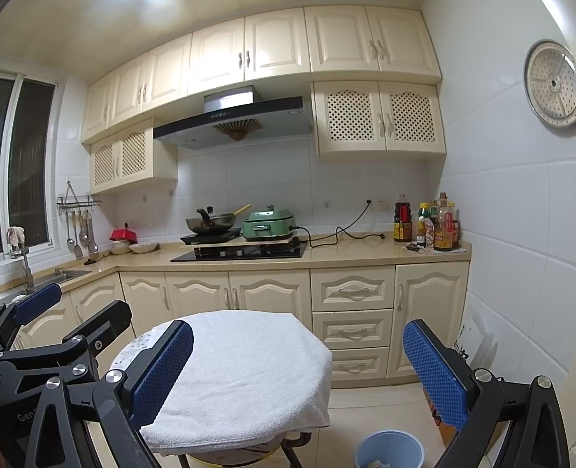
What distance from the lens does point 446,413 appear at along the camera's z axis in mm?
60

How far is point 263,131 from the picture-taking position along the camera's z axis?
1537 millimetres

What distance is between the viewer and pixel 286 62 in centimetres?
117.9

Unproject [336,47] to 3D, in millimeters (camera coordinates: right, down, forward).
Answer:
(257, -1036, 1111)

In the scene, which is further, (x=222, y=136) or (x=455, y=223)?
(x=222, y=136)

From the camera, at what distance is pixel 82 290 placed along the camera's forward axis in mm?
1061

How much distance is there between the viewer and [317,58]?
114.2cm

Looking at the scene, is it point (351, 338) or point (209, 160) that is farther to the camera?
point (209, 160)

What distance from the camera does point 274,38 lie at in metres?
1.16

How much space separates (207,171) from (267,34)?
1.05 m

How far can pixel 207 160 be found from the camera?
1761 mm

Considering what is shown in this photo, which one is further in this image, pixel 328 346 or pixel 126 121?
pixel 126 121

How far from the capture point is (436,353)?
77 millimetres

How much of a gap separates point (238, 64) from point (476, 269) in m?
1.67

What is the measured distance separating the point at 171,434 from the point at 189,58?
1.82m

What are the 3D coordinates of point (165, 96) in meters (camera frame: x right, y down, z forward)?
(-0.793, -0.890, 1.326)

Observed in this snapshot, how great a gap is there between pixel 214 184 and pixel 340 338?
1.33 metres

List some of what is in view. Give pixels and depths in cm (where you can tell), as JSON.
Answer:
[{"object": "small blue trash bin", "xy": [389, 463]}, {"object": "white towel", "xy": [240, 372], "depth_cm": 49.7}, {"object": "stove", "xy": [240, 251], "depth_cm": 132.7}]
